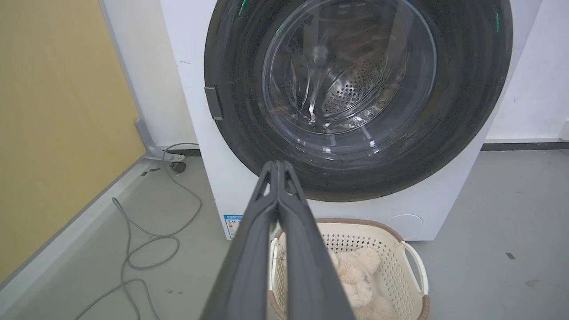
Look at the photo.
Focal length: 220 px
Distance of the surface at (453, 107) from the lens? Reply in plain English.
=> It's roughly 371 mm from the lens.
Distance of the surface at (341, 87) from the lens? Reply in plain English.
=> It's roughly 445 mm from the lens.
Distance of the surface at (202, 194) from the lens? Reply in plain English.
=> It's roughly 899 mm from the lens.
Distance of the surface at (429, 167) from the lens? Reply in plain English.
=> It's roughly 425 mm from the lens.
Distance of the surface at (206, 133) from the lens? Reply in plain English.
=> It's roughly 460 mm from the lens.
Distance of the surface at (435, 263) from the lens? Reply in plain English.
=> It's roughly 581 mm from the lens.
